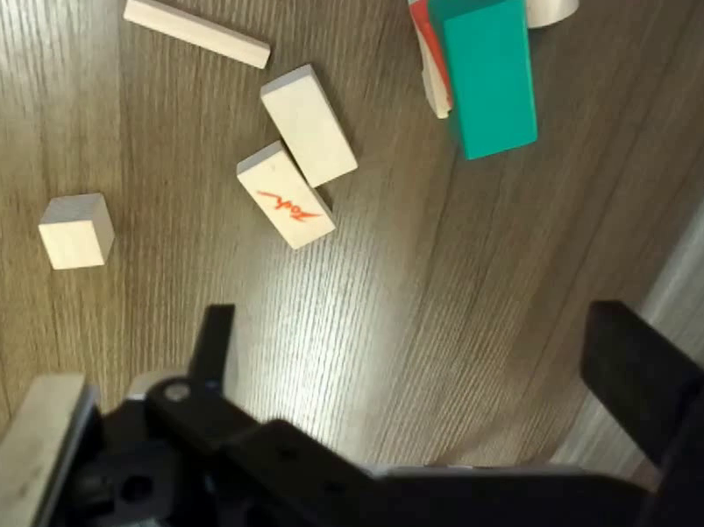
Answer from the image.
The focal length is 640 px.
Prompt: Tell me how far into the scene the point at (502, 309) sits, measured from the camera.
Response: 46.1 centimeters

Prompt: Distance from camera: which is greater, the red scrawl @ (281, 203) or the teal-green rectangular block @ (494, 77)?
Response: The red scrawl

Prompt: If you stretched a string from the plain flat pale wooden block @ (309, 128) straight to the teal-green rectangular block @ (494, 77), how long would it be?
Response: 11.4 centimeters

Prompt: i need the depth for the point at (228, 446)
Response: 9.1 centimeters

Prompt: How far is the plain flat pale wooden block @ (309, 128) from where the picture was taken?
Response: 33.4 centimeters

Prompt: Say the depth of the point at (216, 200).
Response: 37.2 centimeters

